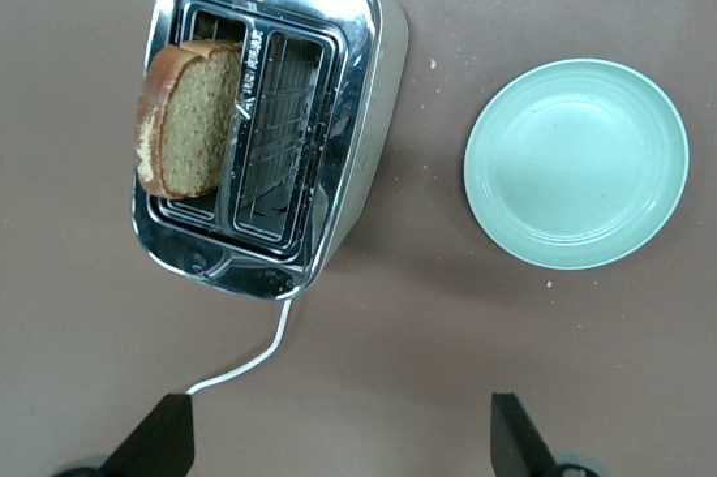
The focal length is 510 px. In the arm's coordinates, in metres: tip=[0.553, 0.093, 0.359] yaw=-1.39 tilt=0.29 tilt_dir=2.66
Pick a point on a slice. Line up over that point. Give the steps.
Slice: at (190, 86)
Where the gripper would land: (430, 162)
Error right in the image ≈ -0.133 m
Error up in the image ≈ 0.091 m
Image right, in the arm's axes = (cos(yaw), sin(yaw)) = (cos(-1.39), sin(-1.39)) = (0.180, -0.984)
Image up, in the arm's axes = (-sin(yaw), cos(yaw)) = (0.984, 0.180)
Move = error right · image right + error up · image up = -0.133 · (0.180, -0.984) + 0.091 · (0.984, 0.180) = (0.066, 0.147) m
New position = tip + move = (0.553, 0.093) + (0.066, 0.147) = (0.619, 0.240) m
Distance to move = √(0.066² + 0.147²) = 0.161 m
Lined up already (within 0.02 m)? 0.161 ≥ 0.02, so no
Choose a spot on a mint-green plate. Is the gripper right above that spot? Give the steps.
Mint-green plate: at (575, 160)
Where the gripper would land: (430, 162)
Error right in the image ≈ 0.139 m
Error up in the image ≈ 0.005 m
Image right, in the arm's axes = (cos(yaw), sin(yaw)) = (cos(-1.39), sin(-1.39)) = (0.180, -0.984)
Image up, in the arm's axes = (-sin(yaw), cos(yaw)) = (0.984, 0.180)
Move = error right · image right + error up · image up = 0.139 · (0.180, -0.984) + 0.005 · (0.984, 0.180) = (0.030, -0.136) m
New position = tip + move = (0.553, 0.093) + (0.030, -0.136) = (0.583, -0.043) m
Distance to move = √(0.030² + (-0.136)²) = 0.139 m
Lined up (within 0.02 m)? 0.139 ≥ 0.02, so no
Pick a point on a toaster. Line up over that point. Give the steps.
Toaster: at (321, 34)
Where the gripper would land: (430, 162)
Error right in the image ≈ -0.055 m
Error up in the image ≈ 0.120 m
Image right, in the arm's axes = (cos(yaw), sin(yaw)) = (cos(-1.39), sin(-1.39)) = (0.180, -0.984)
Image up, in the arm's axes = (-sin(yaw), cos(yaw)) = (0.984, 0.180)
Move = error right · image right + error up · image up = -0.055 · (0.180, -0.984) + 0.120 · (0.984, 0.180) = (0.108, 0.076) m
New position = tip + move = (0.553, 0.093) + (0.108, 0.076) = (0.661, 0.169) m
Distance to move = √(0.108² + 0.076²) = 0.132 m
Lined up already (within 0.02 m)? 0.132 ≥ 0.02, so no
